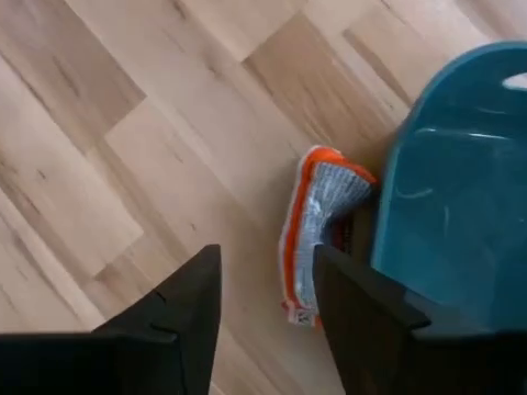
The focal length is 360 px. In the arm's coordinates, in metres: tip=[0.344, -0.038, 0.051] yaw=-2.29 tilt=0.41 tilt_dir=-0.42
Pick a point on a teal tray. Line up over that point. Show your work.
Teal tray: at (479, 234)
Going straight down, the gripper lands at: (277, 245)
Error right in the picture ≈ 0.090 m
Error up in the picture ≈ 0.005 m
Picture right, in the arm's axes = (cos(yaw), sin(yaw)) = (cos(-2.29), sin(-2.29)) = (-0.659, -0.752)
Picture up, in the arm's axes = (-sin(yaw), cos(yaw)) = (0.752, -0.659)
Move = error right · picture right + error up · picture up = 0.090 · (-0.659, -0.752) + 0.005 · (0.752, -0.659) = (-0.056, -0.071) m
Goal = tip + move = (0.344, -0.038) + (-0.056, -0.071) = (0.288, -0.109) m
Distance to move = √((-0.056)² + (-0.071)²) = 0.090 m
Lined up before moving (within 0.02 m)? 0.090 ≥ 0.02, so no
